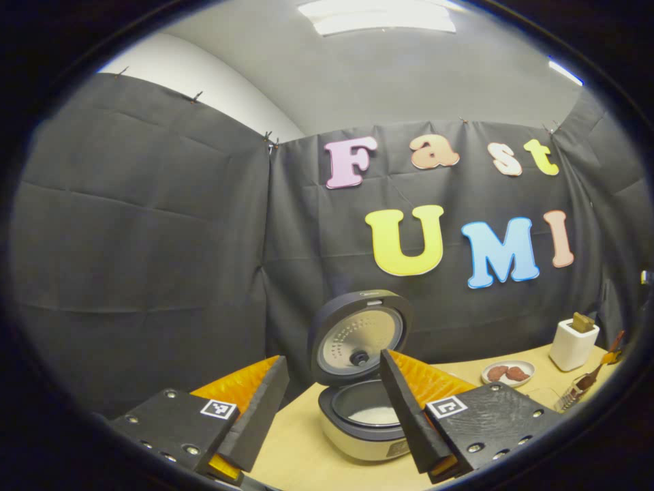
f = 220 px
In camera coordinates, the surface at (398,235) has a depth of 897 mm.
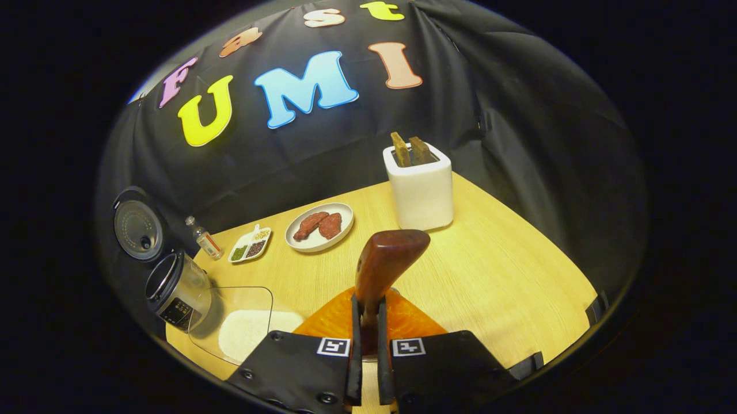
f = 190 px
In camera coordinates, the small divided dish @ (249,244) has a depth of 507 mm.
